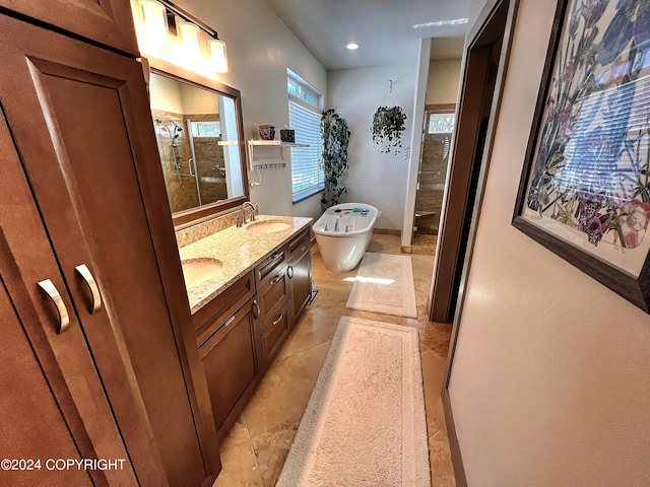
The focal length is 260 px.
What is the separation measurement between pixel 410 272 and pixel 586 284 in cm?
288

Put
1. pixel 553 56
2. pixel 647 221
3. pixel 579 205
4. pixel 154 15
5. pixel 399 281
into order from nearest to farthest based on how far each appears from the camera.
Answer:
pixel 647 221 → pixel 579 205 → pixel 553 56 → pixel 154 15 → pixel 399 281

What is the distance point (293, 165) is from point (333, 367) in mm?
2608

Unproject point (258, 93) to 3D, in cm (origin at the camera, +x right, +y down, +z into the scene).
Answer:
(-61, -137, 240)

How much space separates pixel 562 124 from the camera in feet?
2.03

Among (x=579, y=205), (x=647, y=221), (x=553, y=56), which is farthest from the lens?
(x=553, y=56)

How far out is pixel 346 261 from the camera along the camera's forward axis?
327 centimetres

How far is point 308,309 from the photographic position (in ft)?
8.45

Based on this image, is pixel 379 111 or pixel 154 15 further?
pixel 379 111

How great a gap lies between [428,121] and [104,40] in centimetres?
412

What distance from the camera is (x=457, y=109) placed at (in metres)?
1.92

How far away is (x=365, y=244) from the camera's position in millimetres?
3404

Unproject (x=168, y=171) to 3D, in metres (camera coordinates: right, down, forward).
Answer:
(-0.94, -0.43, 1.58)

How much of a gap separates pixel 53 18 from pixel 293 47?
302cm

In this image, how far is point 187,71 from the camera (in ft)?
5.21

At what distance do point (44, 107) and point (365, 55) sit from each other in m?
4.02

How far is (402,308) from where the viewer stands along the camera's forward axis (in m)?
2.58

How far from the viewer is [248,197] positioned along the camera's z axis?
2.36 m

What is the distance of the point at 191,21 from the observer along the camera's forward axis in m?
1.56

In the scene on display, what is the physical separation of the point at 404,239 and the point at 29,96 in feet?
12.8

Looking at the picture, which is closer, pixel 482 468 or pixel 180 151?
pixel 482 468

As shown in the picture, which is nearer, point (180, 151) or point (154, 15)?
point (154, 15)

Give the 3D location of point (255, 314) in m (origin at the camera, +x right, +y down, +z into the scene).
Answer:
(-0.41, 0.41, 1.54)
